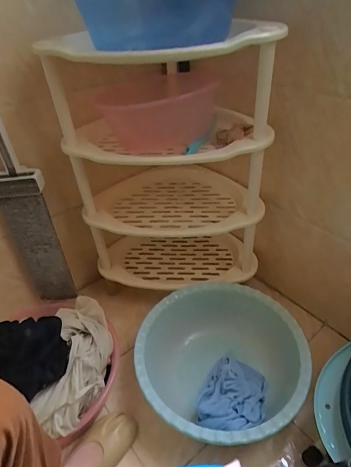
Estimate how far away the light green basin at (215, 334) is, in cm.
77.6
